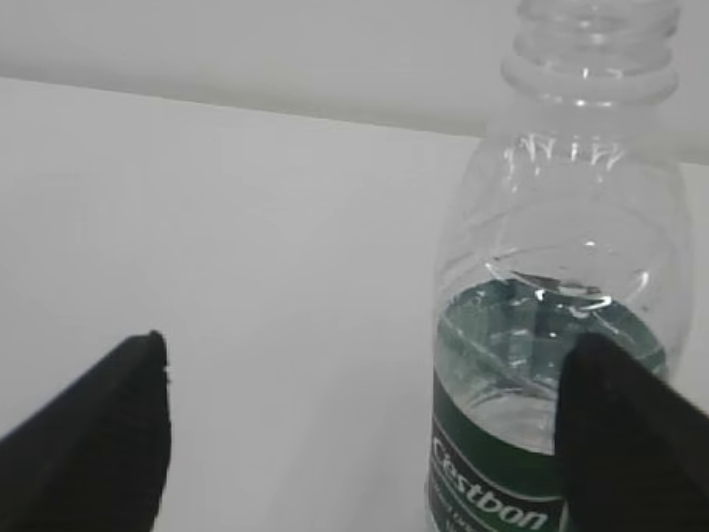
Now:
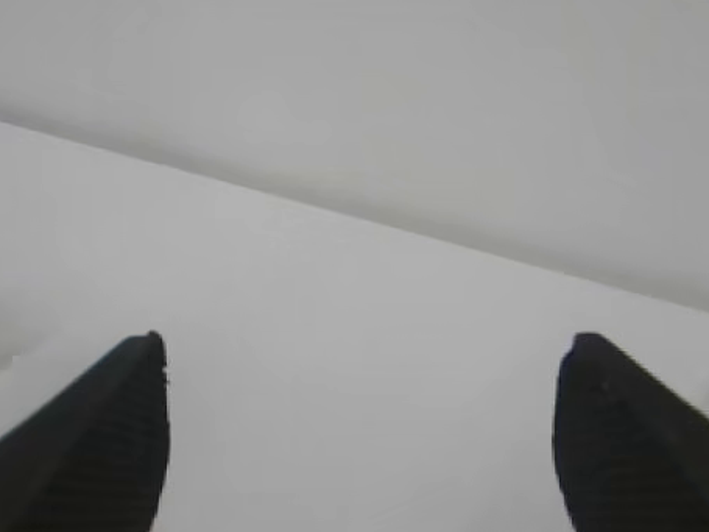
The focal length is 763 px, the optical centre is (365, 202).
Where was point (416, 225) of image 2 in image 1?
[241, 104]
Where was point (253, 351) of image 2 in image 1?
[60, 251]
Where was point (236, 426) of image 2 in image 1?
[42, 328]
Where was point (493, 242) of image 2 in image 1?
[321, 111]
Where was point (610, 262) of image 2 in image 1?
[438, 116]
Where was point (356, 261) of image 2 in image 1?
[175, 146]
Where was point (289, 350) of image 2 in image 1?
[101, 243]
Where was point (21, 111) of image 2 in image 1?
out of view
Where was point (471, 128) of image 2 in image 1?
out of view
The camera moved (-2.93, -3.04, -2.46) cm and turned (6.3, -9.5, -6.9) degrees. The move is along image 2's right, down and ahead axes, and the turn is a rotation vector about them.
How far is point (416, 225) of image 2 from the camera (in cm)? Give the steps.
In image 1: (241, 104)
Lens distortion: small
With the camera's turn undone = (241, 104) rotated by (-6.3, 9.5, 6.9) degrees = (376, 183)
Parallax in y = 183 - 225 = -42 px
Pixels from centre = 183 - 202 = -19 px
Depth = (focal length * move down - pixels from centre * move ahead) / parallax = (763 * (-3.04) - (-19) * (-2.46)) / (-42) = (-2319.52 - 46.74) / (-42) = -2366.26 / (-42) = 56.3 cm
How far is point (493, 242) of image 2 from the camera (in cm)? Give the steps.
In image 1: (321, 111)
Lens distortion: small
With the camera's turn undone = (321, 111) rotated by (-6.3, 9.5, 6.9) degrees = (454, 198)
Parallax in y = 198 - 242 = -44 px
Pixels from centre = 198 - 202 = -4 px
Depth = (focal length * move down - pixels from centre * move ahead) / parallax = (763 * (-3.04) - (-4) * (-2.46)) / (-44) = (-2319.52 - 9.84) / (-44) = -2329.36 / (-44) = 52.9 cm
